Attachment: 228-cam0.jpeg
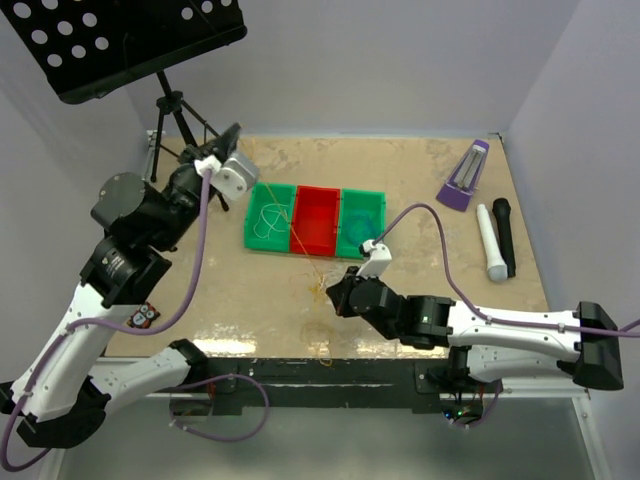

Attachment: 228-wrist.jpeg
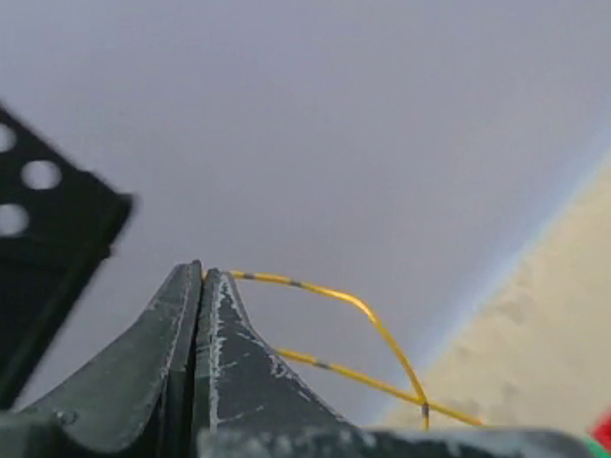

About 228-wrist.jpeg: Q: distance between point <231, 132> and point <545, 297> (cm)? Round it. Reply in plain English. Roughly 38 cm in a straight line.
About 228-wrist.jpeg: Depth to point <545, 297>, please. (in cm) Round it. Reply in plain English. I'd estimate 76 cm.
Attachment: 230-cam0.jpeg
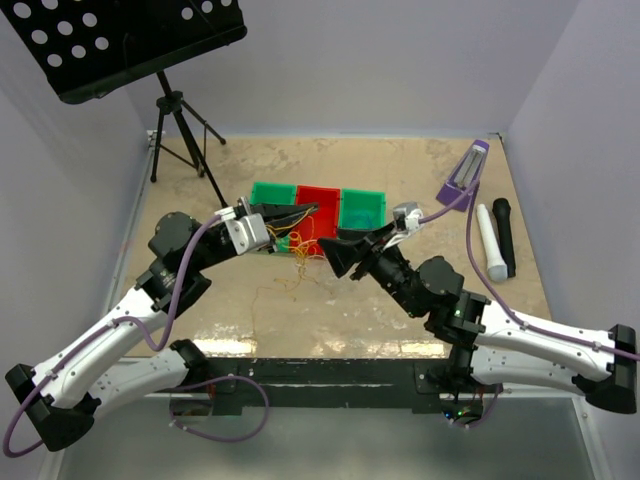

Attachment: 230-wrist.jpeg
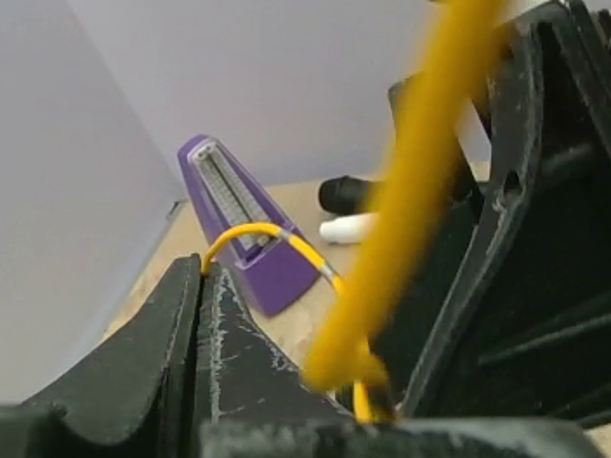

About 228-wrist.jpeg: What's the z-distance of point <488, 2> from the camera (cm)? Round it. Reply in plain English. Maybe 74 cm.
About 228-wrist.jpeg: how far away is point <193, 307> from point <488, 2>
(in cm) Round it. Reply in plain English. It's about 72 cm.
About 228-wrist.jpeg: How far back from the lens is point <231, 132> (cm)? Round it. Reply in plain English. Roughly 68 cm.
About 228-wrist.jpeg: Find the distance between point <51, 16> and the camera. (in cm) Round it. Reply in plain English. That's 59 cm.
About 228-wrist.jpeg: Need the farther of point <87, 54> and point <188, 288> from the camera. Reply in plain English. Point <87, 54> is further.
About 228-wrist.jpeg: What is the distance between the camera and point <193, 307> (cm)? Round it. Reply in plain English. Estimated at 11 cm.
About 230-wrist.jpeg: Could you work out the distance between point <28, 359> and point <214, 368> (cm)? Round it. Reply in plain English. About 79 cm.
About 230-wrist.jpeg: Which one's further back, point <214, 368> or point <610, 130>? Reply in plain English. Point <610, 130> is the more distant one.
